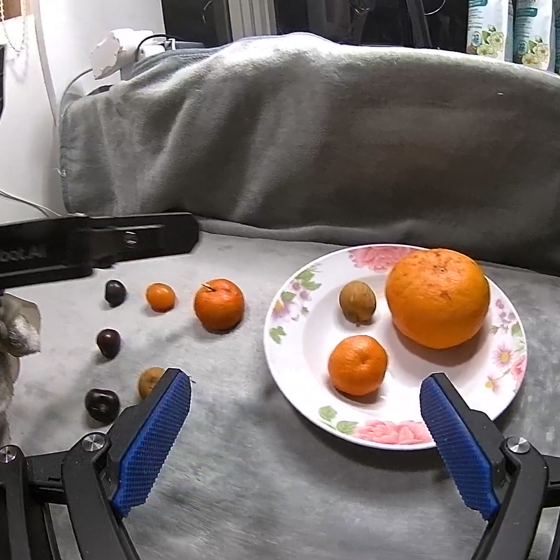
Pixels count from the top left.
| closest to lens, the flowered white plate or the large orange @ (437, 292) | the large orange |
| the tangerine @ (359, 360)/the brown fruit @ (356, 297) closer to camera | the tangerine |
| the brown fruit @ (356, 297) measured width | 1 inch |
